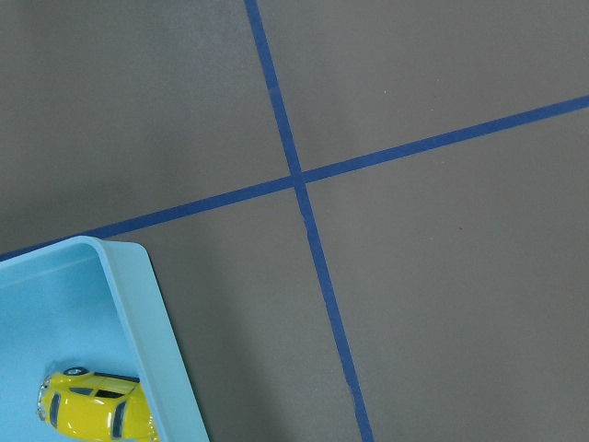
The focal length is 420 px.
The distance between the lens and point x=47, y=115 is 37 centimeters.
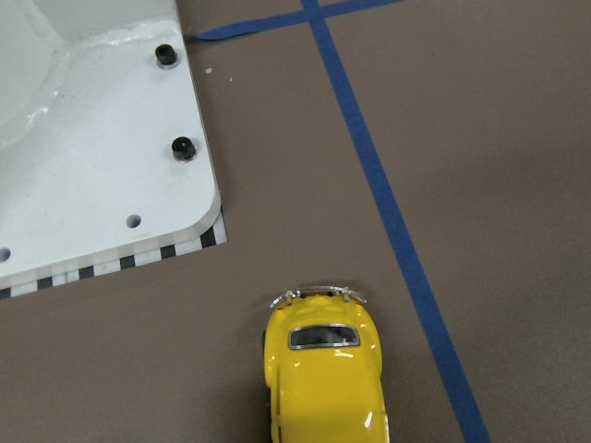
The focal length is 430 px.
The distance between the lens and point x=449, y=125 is 22 centimeters.
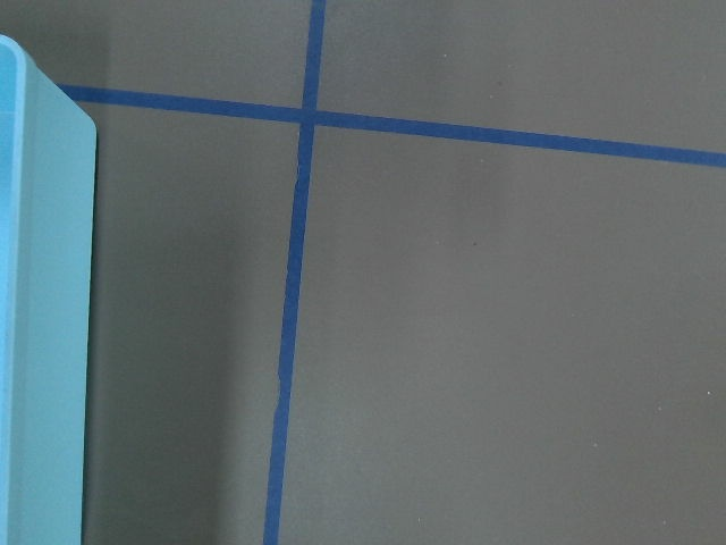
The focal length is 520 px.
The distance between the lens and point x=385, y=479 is 38 centimeters.
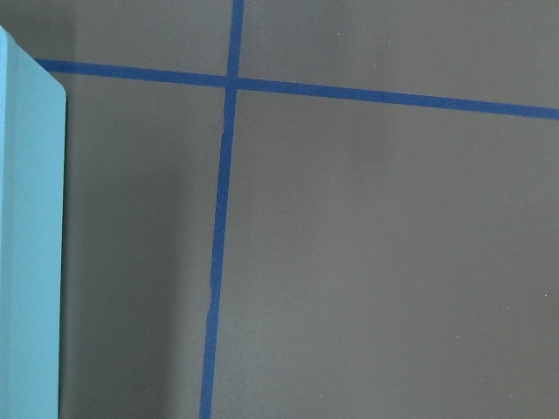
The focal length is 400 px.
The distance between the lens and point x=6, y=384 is 27 centimeters.
